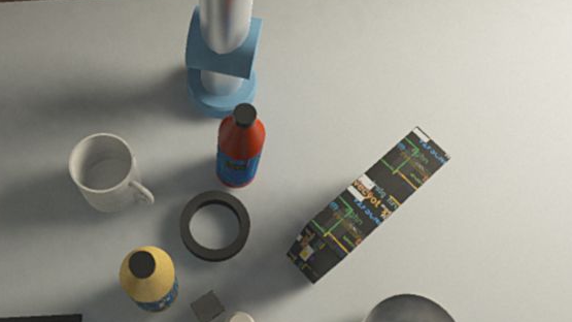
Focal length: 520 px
Q: Tell me which of the surface at (475, 192) and the box located at (366, 204) is more distant from the lens.
A: The surface at (475, 192).
Q: Can you tell how far the bottle located at (149, 279) is from the camera?
A: 57.4 cm.
Q: Are the camera and the surface at (234, 75) less than 140 cm apart? Write 1 for yes and 0 for no.
A: 1
Q: From the camera, how far is the surface at (126, 187)?
A: 70.2 cm.
Q: Need depth of the surface at (224, 36) from the camera.
A: 67.2 cm.
Q: Identify whichever of the surface at (435, 162) and the surface at (418, 32) lies farther from the camera.
A: The surface at (418, 32).
Q: How much distance separates the camera from the surface at (123, 153)?
A: 75.5 cm.
Q: The box located at (366, 204) and the surface at (126, 187): distance?
A: 32.7 cm.
